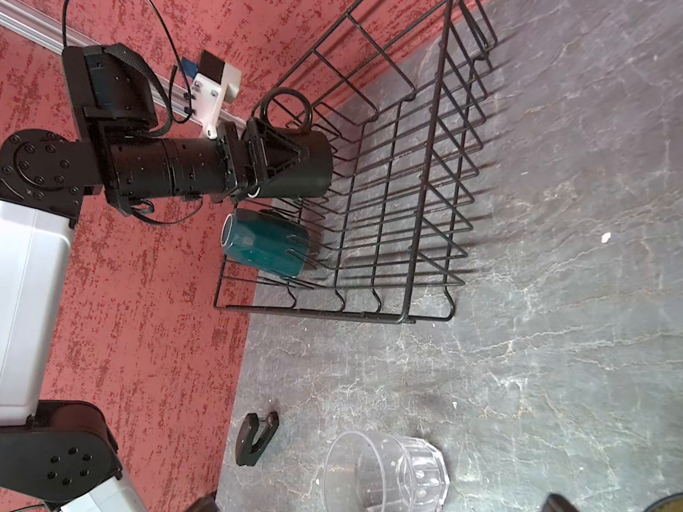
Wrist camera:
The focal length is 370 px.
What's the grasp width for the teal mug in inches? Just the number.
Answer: 3.3
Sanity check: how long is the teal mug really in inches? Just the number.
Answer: 4.9
